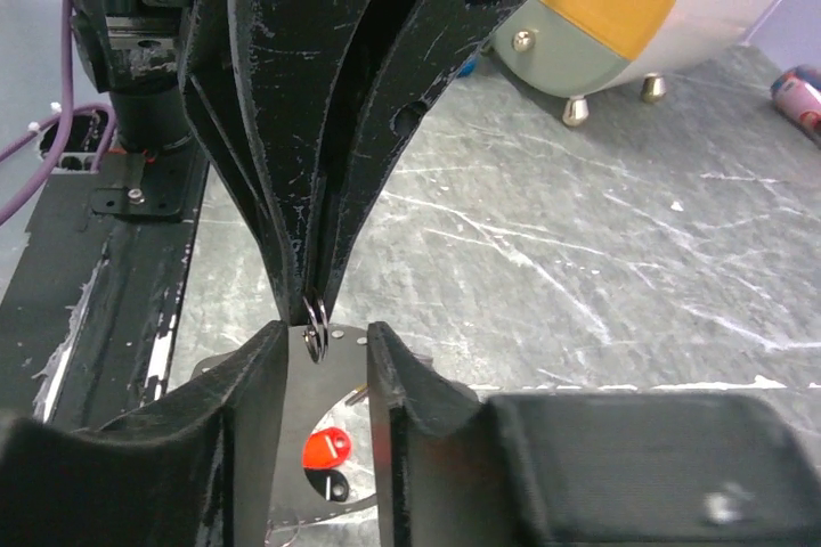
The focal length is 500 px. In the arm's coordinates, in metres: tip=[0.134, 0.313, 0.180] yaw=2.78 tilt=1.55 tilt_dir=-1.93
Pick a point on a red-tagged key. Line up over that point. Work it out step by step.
Red-tagged key: pixel (328, 443)
Spot straight below the gripper: (327, 333)
Gap right in the picture ≈ 0.009 m
Gap up in the picture ≈ 0.024 m, ignoring height (the point only appears below the landing spot because of the viewpoint)
Picture right, in the arm's axes = (cos(yaw), sin(yaw)) = (cos(2.78), sin(2.78)) = (-0.935, 0.354)
Picture up, in the arm's axes = (-sin(yaw), cos(yaw)) = (-0.354, -0.935)
Move = gap right × picture right + gap up × picture up = 0.009 × (-0.935, 0.354) + 0.024 × (-0.354, -0.935) = (-0.017, -0.019) m
New position = tip + move = (0.134, 0.313) + (-0.017, -0.019) = (0.117, 0.294) m
Distance to move = √((-0.017)² + (-0.019)²) = 0.025 m
Lined up already (within 0.02 m)? 0.025 ≥ 0.02, so no
